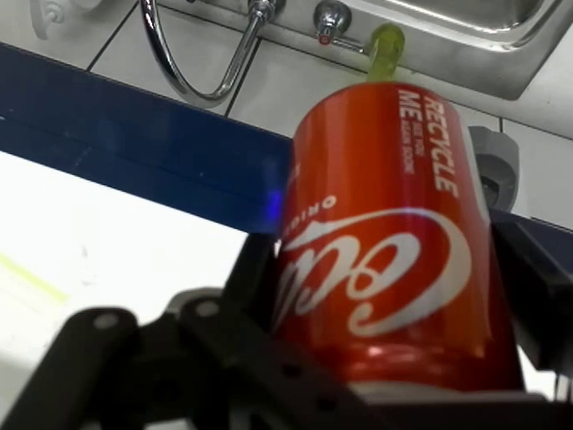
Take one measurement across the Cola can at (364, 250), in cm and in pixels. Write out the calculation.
Physical size ≈ 5.2 cm
Opposite edges: (276, 268), (488, 227)
Apparent size = √((488 - 276)² + (268 - 227)²) = 216 px
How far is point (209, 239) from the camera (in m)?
0.307
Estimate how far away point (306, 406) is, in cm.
8.5
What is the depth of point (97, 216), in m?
0.316
